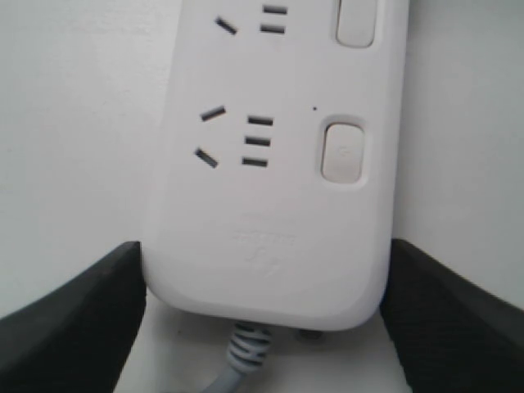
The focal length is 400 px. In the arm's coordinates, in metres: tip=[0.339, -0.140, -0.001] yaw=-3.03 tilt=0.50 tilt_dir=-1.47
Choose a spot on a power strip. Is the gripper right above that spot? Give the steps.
Power strip: at (271, 213)
Going straight down, the gripper lands at: (266, 285)
Error right in the image ~ 0.000 m
Error up in the image ~ 0.021 m
Image right, in the arm's axes = (cos(yaw), sin(yaw)) = (cos(-3.03), sin(-3.03)) = (-0.994, -0.111)
Image up, in the arm's axes = (-sin(yaw), cos(yaw)) = (0.111, -0.994)
Move = error right * image right + error up * image up = 0.000 * (-0.994, -0.111) + 0.021 * (0.111, -0.994) = (0.002, -0.021) m
Target = tip + move = (0.339, -0.140) + (0.002, -0.021) = (0.341, -0.161) m
Distance to move = sqrt(0.002**2 + (-0.021)**2) = 0.021 m
Lined up (within 0.02 m)? 0.021 >= 0.02, so no
